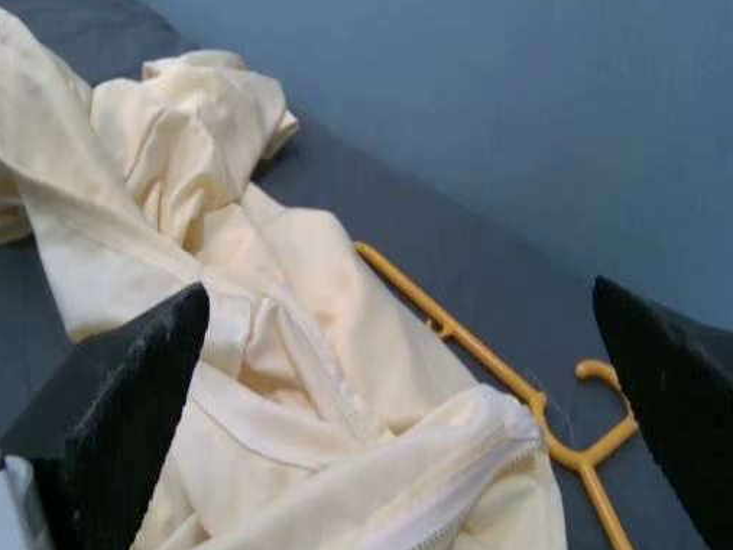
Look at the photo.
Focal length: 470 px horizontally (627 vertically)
how about the surface at (421, 521), is it farther than 500 mm from the camera
Write 1 for yes and 0 for no.
=> 0
If I'm looking through this camera, how far away is the garment at (236, 313), in millimeters?
=> 292 mm
i need the depth for the surface at (288, 333)
Give it in millimeters.
=> 292 mm
how far between the surface at (145, 405) and the garment at (236, 313)
Give it in millimeters.
=> 209 mm
depth of the surface at (612, 9)
Give it in millimeters.
=> 506 mm
Compute the depth of the surface at (431, 128) in camera coordinates. Give it in millimeters.
=> 656 mm
Give me the range from the camera to the surface at (145, 405). Give it in millimeters.
=> 87 mm
